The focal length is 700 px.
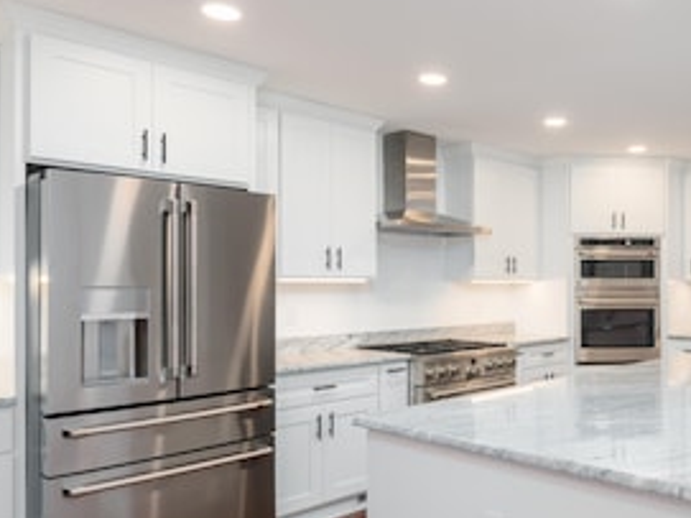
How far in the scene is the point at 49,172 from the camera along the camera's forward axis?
3124mm

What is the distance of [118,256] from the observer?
3207 mm

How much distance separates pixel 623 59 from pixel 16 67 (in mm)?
2592

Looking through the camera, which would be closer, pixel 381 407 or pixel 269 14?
pixel 269 14

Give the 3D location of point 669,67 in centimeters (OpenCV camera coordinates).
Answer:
(163, -98, 326)

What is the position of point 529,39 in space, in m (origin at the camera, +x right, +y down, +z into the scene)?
(0.83, -0.99, 3.07)

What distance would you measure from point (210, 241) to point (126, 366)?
628 mm

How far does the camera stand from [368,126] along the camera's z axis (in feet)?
15.5

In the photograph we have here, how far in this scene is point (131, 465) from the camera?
3.21 meters

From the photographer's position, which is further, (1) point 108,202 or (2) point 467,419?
(1) point 108,202

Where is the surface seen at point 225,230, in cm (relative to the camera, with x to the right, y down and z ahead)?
(-49, -12, 345)

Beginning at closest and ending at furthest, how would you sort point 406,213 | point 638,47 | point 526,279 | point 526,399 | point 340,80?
point 526,399 → point 638,47 → point 340,80 → point 406,213 → point 526,279

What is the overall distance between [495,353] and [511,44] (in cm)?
233

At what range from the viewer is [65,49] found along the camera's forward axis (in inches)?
131

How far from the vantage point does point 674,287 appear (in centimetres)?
556

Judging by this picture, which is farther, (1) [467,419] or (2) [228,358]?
(2) [228,358]

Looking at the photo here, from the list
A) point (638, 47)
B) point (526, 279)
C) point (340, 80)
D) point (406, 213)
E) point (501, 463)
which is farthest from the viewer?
point (526, 279)

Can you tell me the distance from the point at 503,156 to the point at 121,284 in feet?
10.8

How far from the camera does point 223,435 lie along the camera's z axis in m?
3.42

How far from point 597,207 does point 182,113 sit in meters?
3.41

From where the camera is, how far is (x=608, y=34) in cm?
291

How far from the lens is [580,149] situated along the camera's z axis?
537 centimetres

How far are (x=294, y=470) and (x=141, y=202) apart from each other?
1595 millimetres
